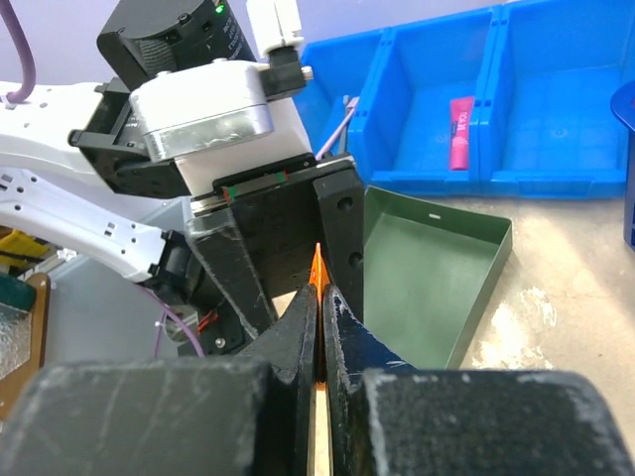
1. How far is the surface at (x=586, y=448) from the surface at (x=264, y=229)?
1: 0.17 meters
2: 0.09 meters
3: 0.12 meters
4: 0.06 meters
1
2. The surface at (x=551, y=216) and the surface at (x=264, y=229): which of them is farther from the lens?
1: the surface at (x=551, y=216)
2: the surface at (x=264, y=229)
1
3. How far is the surface at (x=534, y=160) located from the surface at (x=551, y=216)?
1: 0.08 meters
2: 0.14 meters
1
4. Please report the distance between the lens and the surface at (x=577, y=297).
1: 0.41 meters
2: 0.24 meters
1
5. Depth check: which is nearer the camera, the surface at (x=49, y=266) or the surface at (x=586, y=448)?
1: the surface at (x=586, y=448)
2: the surface at (x=49, y=266)
1
6. Looking at this photo, is the surface at (x=614, y=458) farther from the camera than the surface at (x=534, y=160)?
1: Yes
2: No
2
7. how far is it the surface at (x=49, y=266) to the surface at (x=577, y=297)
1: 1.41 meters
2: 1.00 meters
2
